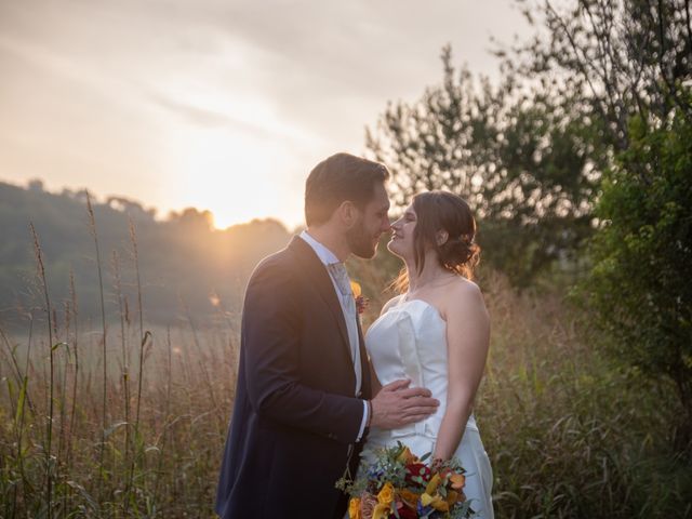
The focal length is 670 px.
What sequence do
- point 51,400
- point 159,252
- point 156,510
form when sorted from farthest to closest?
point 159,252 → point 156,510 → point 51,400

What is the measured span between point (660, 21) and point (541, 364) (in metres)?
2.91

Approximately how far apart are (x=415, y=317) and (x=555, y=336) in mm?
3806

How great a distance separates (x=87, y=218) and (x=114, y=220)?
13755 millimetres

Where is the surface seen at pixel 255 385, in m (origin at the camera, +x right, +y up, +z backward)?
(-0.32, -0.45, -2.39)

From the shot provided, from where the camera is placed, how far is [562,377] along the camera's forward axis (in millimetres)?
5590

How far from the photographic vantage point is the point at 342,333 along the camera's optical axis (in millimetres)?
2555

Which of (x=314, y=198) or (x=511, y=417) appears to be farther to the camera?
(x=511, y=417)

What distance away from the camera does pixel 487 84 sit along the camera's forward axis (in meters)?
14.9

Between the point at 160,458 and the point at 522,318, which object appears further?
the point at 522,318

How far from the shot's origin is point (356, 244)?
2771 mm

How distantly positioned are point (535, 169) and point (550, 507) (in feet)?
37.9

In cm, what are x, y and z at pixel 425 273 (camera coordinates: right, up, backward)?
(37, -6, -310)

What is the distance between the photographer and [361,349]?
276cm

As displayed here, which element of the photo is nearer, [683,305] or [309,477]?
[309,477]

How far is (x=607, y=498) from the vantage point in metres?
4.49

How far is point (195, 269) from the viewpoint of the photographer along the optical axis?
17688 mm

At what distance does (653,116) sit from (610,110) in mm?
1004

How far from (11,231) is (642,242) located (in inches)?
603

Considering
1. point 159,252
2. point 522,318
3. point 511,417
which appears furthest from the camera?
point 159,252

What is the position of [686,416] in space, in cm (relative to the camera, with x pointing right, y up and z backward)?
(269, -124, -527)

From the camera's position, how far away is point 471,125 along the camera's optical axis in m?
15.0

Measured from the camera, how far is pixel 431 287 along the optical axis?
299 centimetres
